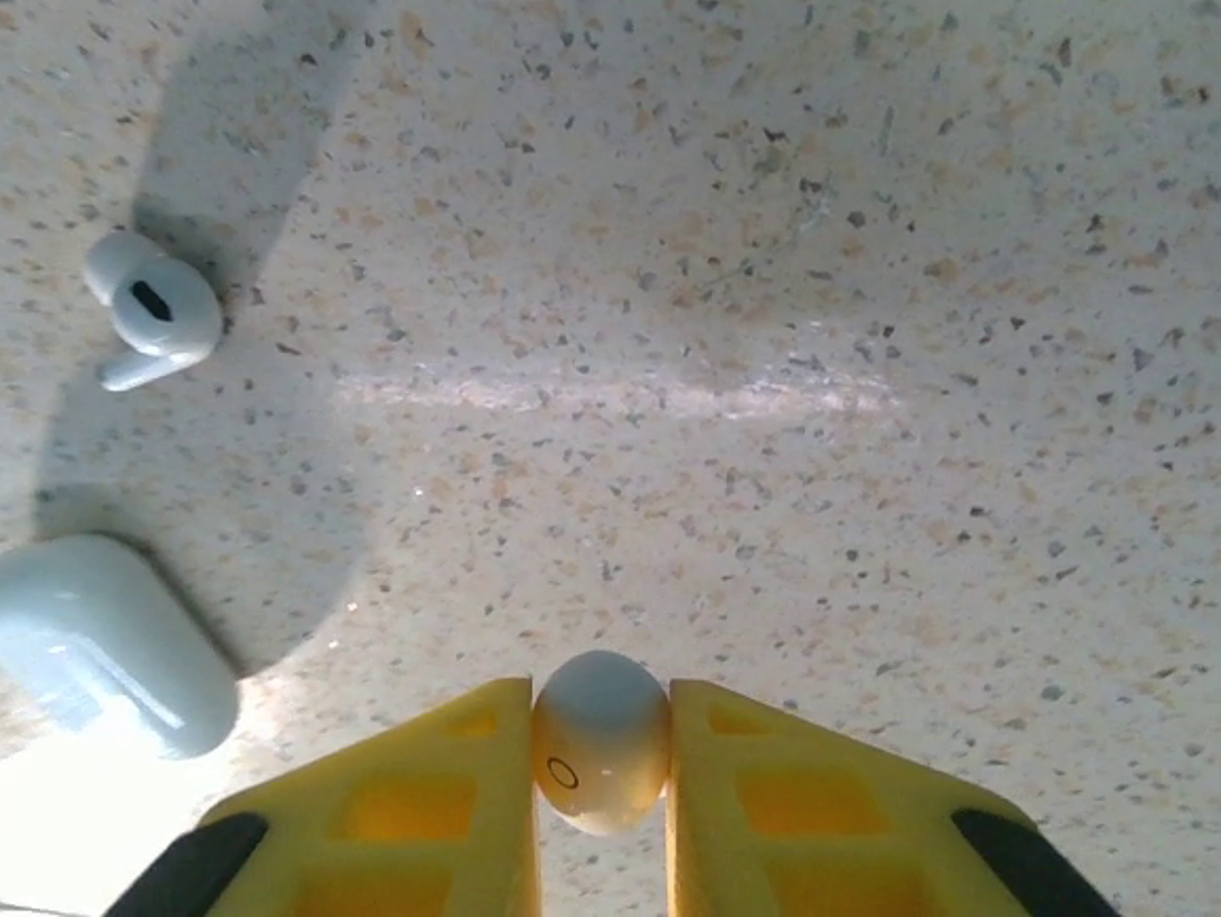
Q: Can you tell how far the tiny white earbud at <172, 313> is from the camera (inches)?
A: 5 in
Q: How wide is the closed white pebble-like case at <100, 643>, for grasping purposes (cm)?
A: 4 cm
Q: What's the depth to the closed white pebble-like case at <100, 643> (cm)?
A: 17 cm
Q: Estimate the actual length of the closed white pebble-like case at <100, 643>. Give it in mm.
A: 59 mm
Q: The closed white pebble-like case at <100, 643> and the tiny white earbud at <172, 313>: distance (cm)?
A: 8 cm
